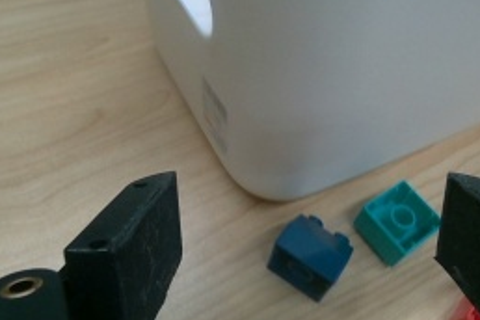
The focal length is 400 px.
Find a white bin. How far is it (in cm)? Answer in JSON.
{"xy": [361, 56], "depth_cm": 12.9}
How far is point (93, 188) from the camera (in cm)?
21.4
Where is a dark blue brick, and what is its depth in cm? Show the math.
Pixel: (309, 257)
Endpoints: (279, 234), (340, 275)
Span in the image = sqrt((340 - 279)**2 + (275 - 234)**2) = 73 px
Actual span ~ 3.1 cm
Depth = focal length * actual span / span in the image = 400 * 3.1 / 73 = 17.0 cm
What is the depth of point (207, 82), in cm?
18.0
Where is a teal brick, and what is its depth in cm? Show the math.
Pixel: (397, 220)
Endpoints: (369, 244), (422, 199)
Span in the image = sqrt((422 - 369)**2 + (244 - 199)**2) = 70 px
Actual span ~ 3.6 cm
Depth = focal length * actual span / span in the image = 400 * 3.6 / 70 = 20.6 cm
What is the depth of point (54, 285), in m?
0.06
